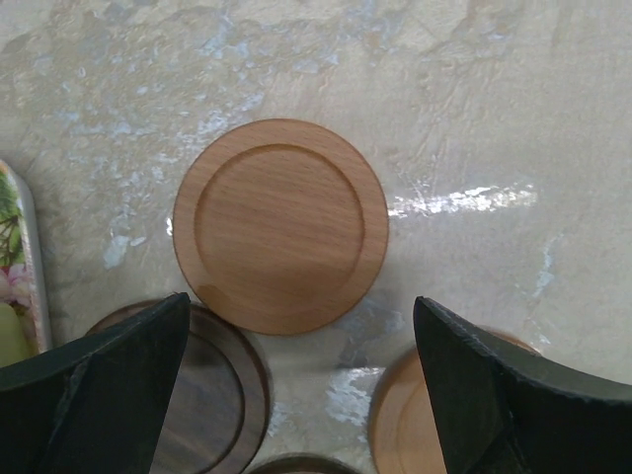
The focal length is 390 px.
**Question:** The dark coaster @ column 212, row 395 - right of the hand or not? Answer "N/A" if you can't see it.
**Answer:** No

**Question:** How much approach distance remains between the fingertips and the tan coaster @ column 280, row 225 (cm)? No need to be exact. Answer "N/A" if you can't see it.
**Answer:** About 3 cm along the axis.

